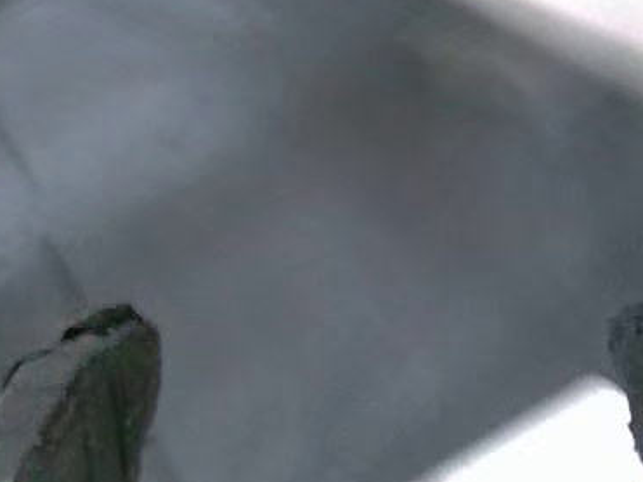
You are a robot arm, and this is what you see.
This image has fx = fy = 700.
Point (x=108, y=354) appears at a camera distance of 8.5 cm.
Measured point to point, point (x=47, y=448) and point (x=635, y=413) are 7.3 cm apart.
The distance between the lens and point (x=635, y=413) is 9.3 cm.
